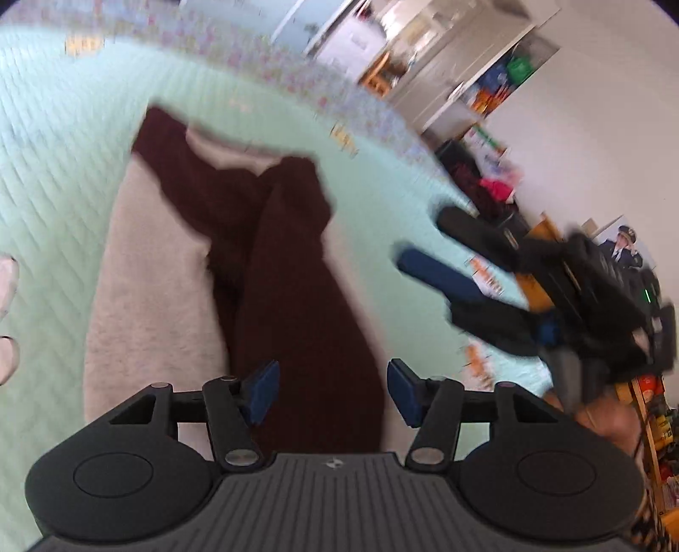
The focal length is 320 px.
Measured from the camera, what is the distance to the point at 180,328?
0.199 m

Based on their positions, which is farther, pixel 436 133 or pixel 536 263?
pixel 436 133

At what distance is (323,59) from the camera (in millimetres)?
1815

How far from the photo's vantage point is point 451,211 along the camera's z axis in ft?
0.462

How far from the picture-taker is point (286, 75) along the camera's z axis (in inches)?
28.45

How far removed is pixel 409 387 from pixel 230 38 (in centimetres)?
101.8

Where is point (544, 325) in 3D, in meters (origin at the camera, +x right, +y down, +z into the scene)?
(0.127, 0.022, 0.161)

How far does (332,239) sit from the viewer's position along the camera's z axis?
1.259 ft

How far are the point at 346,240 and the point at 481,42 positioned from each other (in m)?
2.915

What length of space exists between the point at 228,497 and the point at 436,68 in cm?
328.8

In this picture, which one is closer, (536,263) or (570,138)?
(536,263)

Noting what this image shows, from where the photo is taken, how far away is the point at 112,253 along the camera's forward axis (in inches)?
7.59

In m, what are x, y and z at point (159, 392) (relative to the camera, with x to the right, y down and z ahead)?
(-0.055, 0.032, 0.085)

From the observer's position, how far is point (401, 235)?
0.524 meters

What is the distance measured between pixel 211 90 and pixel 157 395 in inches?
20.67

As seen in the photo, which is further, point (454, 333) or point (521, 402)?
point (454, 333)

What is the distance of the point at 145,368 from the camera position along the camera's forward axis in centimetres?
16.9
